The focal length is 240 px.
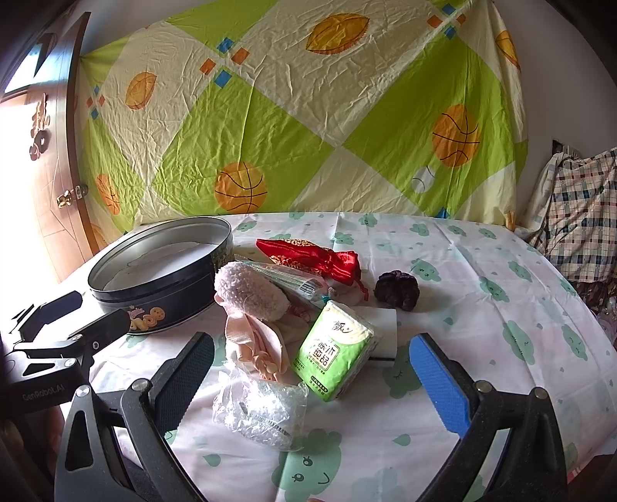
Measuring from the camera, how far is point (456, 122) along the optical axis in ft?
1.315

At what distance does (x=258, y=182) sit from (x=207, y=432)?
53.2cm

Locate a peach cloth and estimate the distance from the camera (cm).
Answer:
(255, 344), 19.0 cm

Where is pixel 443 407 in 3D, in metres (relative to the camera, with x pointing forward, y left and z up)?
(0.067, -0.050, -0.053)

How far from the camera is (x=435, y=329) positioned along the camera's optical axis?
229 mm

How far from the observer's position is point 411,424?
14.3 cm

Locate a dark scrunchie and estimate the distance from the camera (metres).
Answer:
(397, 290), 0.256 metres

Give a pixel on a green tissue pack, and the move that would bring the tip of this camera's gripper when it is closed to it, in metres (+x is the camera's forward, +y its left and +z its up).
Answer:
[332,351], offset (0.039, -0.014, -0.028)

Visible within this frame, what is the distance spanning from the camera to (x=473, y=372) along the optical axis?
0.171 meters

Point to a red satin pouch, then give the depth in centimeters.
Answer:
(312,259), 25.2 centimeters

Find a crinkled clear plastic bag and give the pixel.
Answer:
(262, 409)

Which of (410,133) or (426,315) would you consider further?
(410,133)

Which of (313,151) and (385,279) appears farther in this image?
(313,151)

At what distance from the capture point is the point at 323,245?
1.404 ft

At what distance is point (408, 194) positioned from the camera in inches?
20.75

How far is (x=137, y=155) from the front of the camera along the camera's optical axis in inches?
20.29

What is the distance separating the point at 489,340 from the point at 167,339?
0.372 metres

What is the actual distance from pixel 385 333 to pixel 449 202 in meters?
0.478

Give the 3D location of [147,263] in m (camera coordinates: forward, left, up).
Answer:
(0.396, 0.330, 0.004)

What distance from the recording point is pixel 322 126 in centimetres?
46.0

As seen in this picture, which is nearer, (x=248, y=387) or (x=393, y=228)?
(x=248, y=387)

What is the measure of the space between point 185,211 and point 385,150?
1.864 ft
